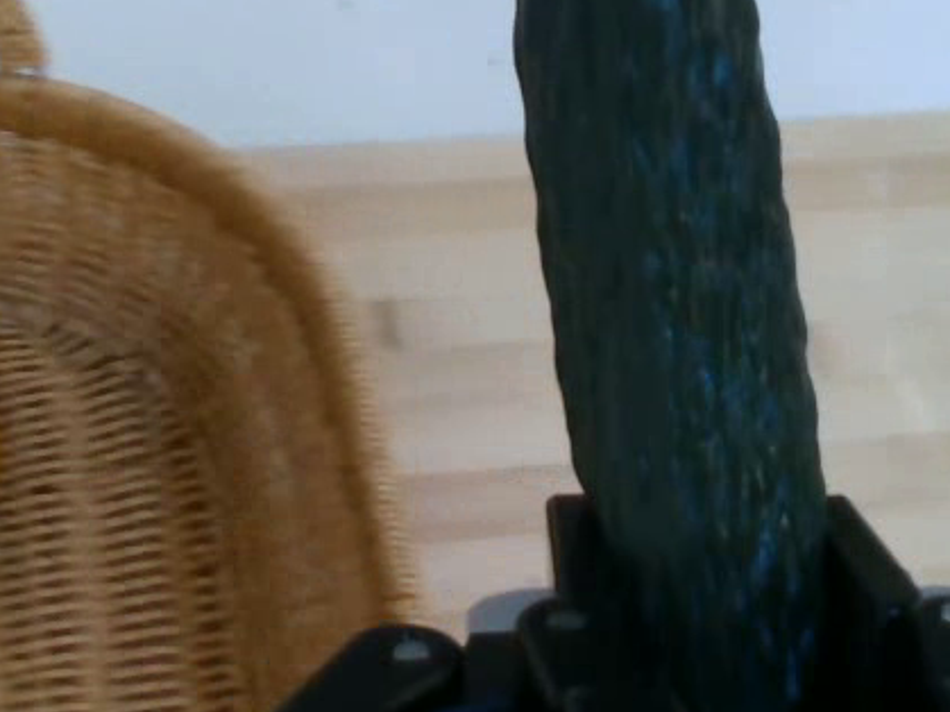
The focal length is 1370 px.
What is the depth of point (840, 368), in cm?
48.5
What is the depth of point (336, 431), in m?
0.395
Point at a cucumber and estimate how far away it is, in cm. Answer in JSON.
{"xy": [667, 248], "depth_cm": 15.2}
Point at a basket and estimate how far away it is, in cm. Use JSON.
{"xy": [69, 545], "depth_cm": 42.5}
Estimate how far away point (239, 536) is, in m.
0.427
